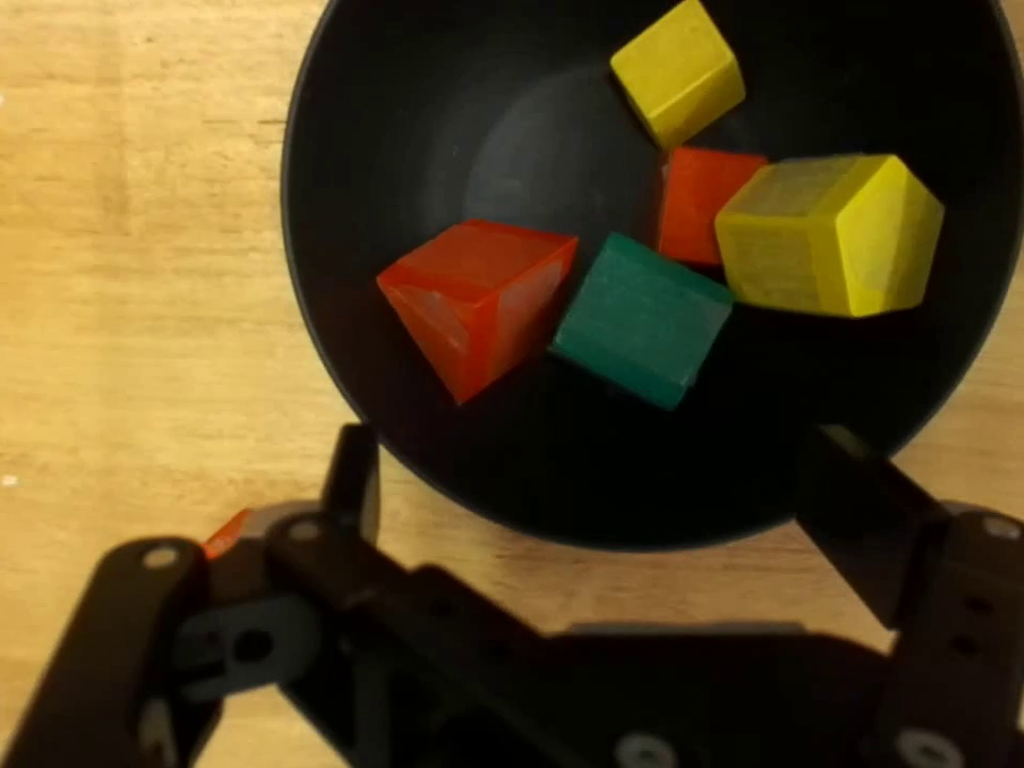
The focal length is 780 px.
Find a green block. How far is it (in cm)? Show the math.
Pixel: (644, 321)
Edge pixels: (578, 290), (707, 355)
Span in pixels = √((707 - 578)² + (355 - 290)²) = 144 px
Real span ≈ 4.0 cm
Distance = focal length × real span / span in pixels = 780 × 4.0 / 144 = 21.7 cm
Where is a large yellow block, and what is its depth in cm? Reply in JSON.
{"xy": [827, 237], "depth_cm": 18.3}
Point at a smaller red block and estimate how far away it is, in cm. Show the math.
Pixel: (706, 204)
Edge pixels: (679, 259), (722, 151)
Span in pixels = √((722 - 679)² + (259 - 151)²) = 116 px
Real span ≈ 3.3 cm
Distance = focal length × real span / span in pixels = 780 × 3.3 / 116 = 22.2 cm
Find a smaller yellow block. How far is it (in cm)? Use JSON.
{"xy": [676, 73], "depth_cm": 21.7}
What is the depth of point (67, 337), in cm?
26.8
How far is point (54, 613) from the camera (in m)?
0.28
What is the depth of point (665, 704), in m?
0.07
